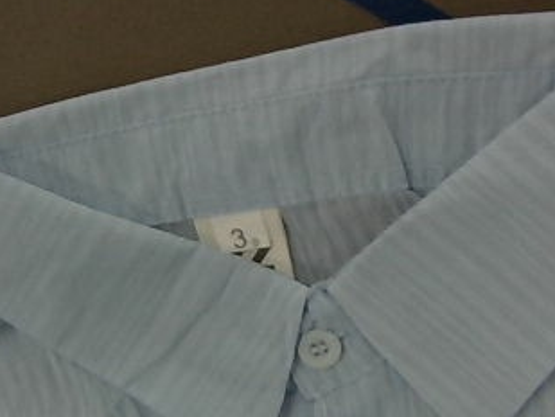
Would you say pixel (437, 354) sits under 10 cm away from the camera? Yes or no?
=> no
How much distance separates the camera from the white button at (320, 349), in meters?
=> 0.241 m
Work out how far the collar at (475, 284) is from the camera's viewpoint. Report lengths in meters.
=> 0.230 m
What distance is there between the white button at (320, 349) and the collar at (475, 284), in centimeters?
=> 4.7 cm
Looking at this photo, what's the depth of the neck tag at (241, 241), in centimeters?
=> 24.0 cm
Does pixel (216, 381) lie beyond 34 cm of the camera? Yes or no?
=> no
